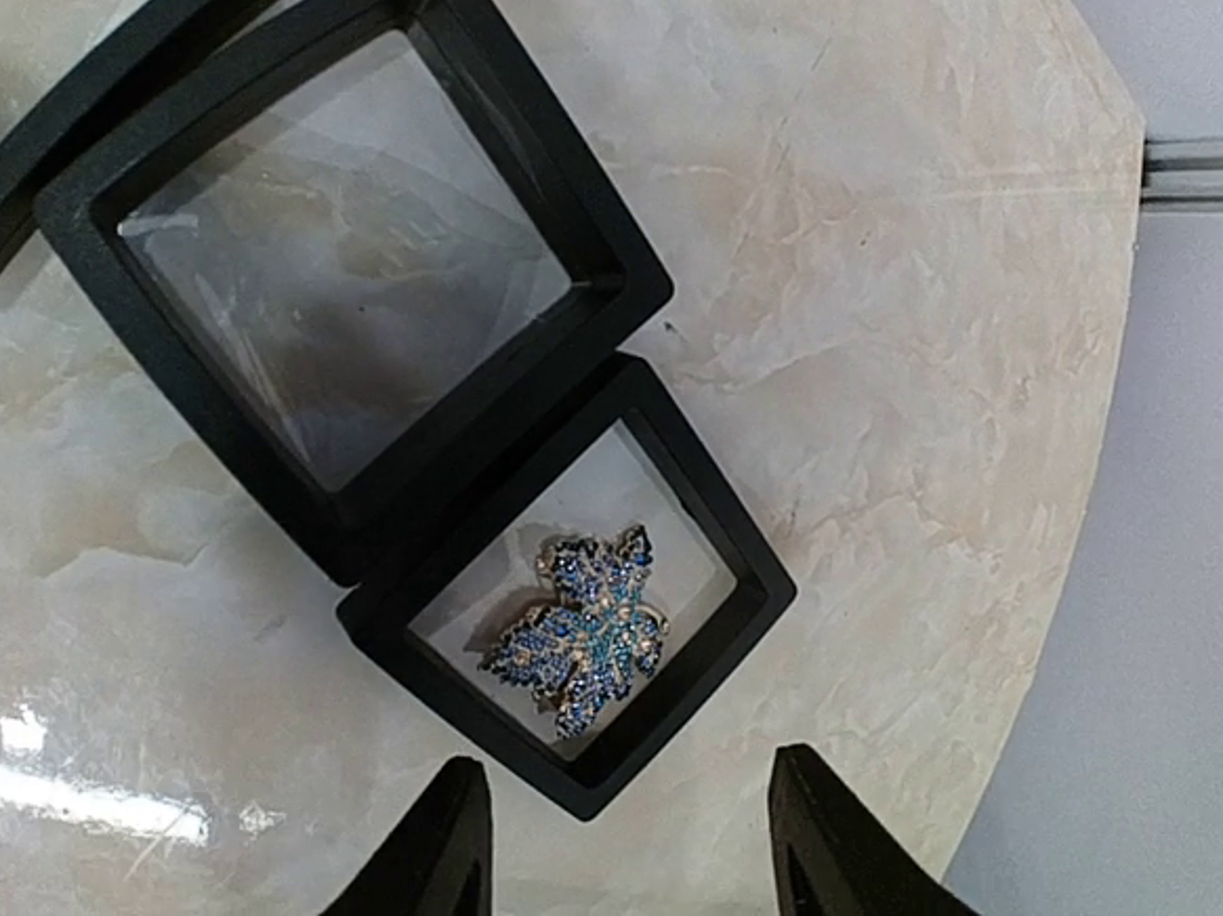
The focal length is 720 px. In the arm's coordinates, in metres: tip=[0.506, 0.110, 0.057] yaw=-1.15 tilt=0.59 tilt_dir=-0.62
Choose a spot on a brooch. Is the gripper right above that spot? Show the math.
Brooch: pixel (576, 633)
Where the gripper would land: (517, 674)
Error right in the image ≈ 0.013 m
Error up in the image ≈ 0.005 m
Image right, in the arm's axes = (cos(yaw), sin(yaw)) = (cos(-1.15), sin(-1.15)) = (0.408, -0.913)
Image up, in the arm's axes = (-sin(yaw), cos(yaw)) = (0.913, 0.408)
Move = error right · image right + error up · image up = 0.013 · (0.408, -0.913) + 0.005 · (0.913, 0.408) = (0.010, -0.010) m
Target = tip + move = (0.506, 0.110) + (0.010, -0.010) = (0.516, 0.100) m
Distance to move = √(0.010² + (-0.010)²) = 0.014 m
Lined up (within 0.02 m)? 0.014 < 0.02, so yes
